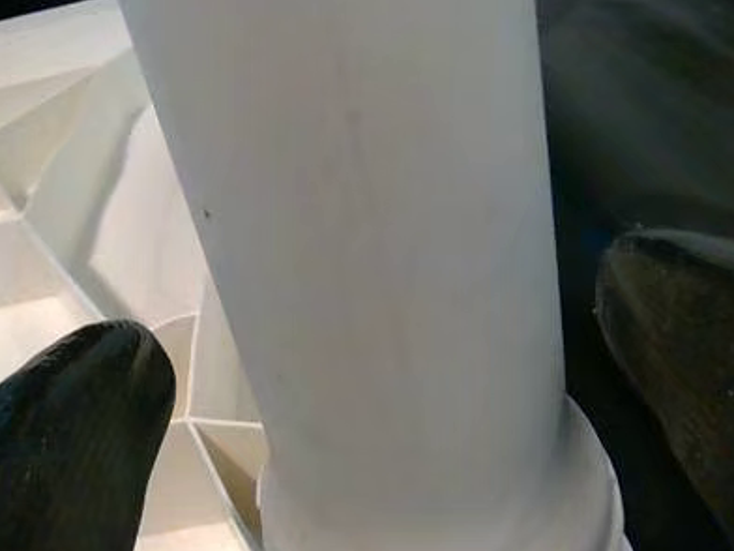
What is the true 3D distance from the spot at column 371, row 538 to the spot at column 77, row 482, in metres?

0.035

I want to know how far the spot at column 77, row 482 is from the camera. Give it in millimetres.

73

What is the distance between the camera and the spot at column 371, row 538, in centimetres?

9.1

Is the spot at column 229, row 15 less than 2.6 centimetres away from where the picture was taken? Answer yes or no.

no

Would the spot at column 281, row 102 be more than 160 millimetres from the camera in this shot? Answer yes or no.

no

